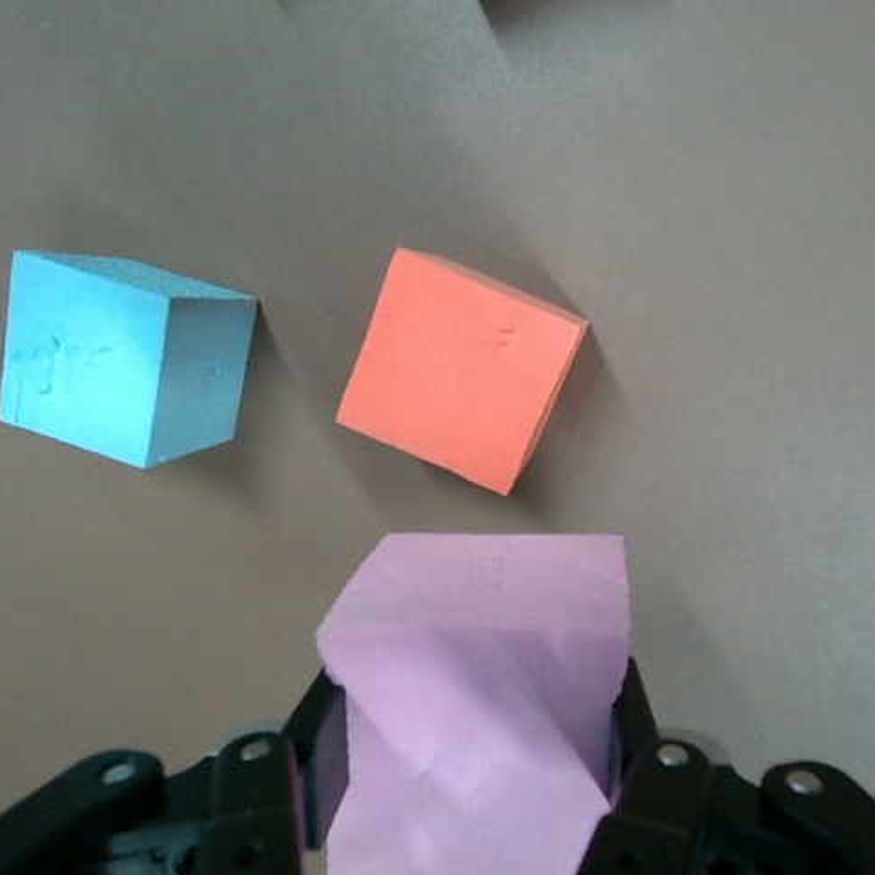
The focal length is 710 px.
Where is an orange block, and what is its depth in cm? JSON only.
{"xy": [462, 372], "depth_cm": 22.1}
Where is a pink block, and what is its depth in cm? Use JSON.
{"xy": [480, 702], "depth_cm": 13.8}
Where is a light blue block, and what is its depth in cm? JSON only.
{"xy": [121, 361], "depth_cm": 23.9}
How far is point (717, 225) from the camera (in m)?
0.257
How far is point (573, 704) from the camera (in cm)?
13.7
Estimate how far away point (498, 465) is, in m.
0.225
